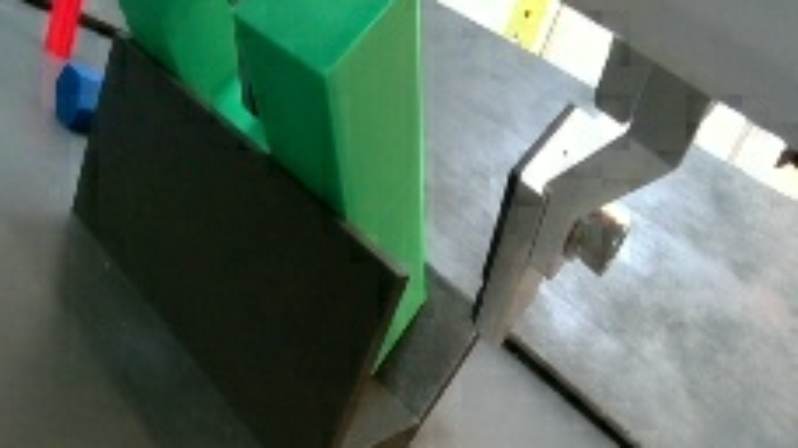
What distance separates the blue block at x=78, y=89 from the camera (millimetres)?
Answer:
244
